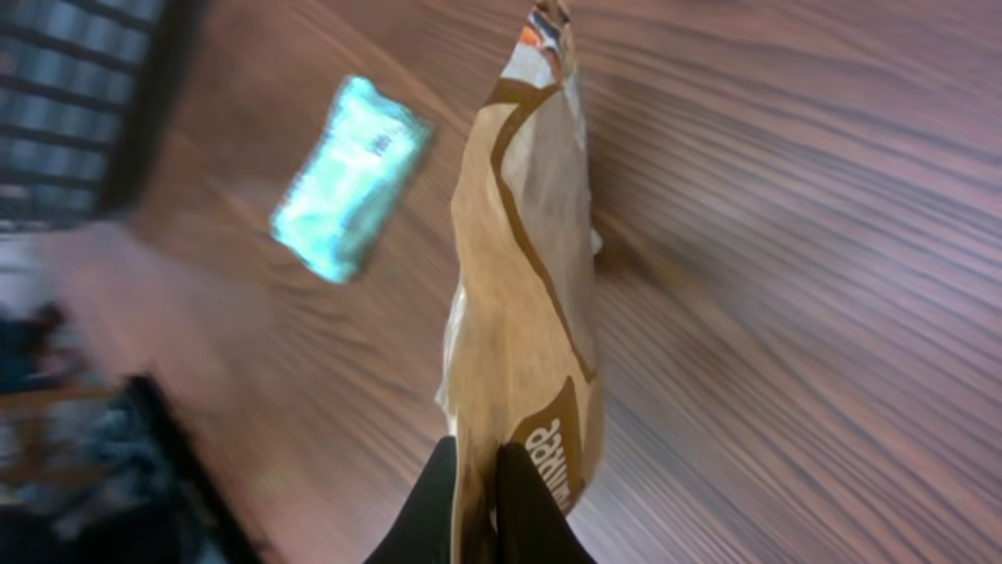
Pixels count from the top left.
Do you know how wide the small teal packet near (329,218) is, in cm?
Probably around 7 cm.
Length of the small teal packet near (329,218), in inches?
5 in end to end.
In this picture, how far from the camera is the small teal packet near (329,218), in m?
Somewhere near 0.33 m.
